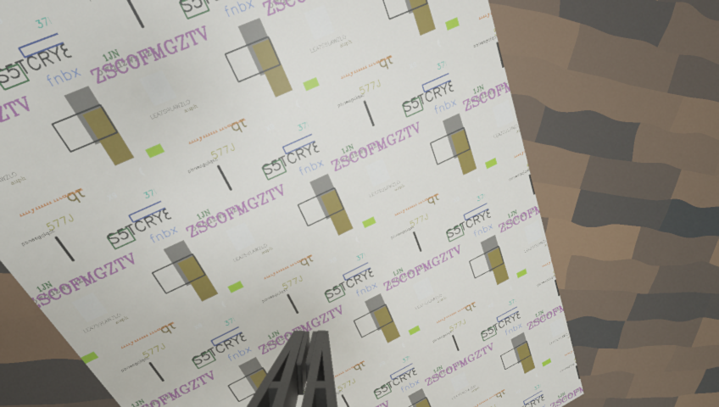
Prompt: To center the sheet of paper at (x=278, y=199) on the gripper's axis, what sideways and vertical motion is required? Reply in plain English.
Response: You point straight at the sheet of paper at (x=278, y=199) after moving 1.7 cm to the left and 4.4 cm up.

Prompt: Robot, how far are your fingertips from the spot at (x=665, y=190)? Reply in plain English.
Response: Measured from the fingertips, the spot at (x=665, y=190) is 20.6 cm away.

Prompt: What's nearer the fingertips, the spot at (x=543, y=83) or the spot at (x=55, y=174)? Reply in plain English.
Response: The hand is nearer to either the spot at (x=543, y=83) or the spot at (x=55, y=174), and that one is the spot at (x=55, y=174).

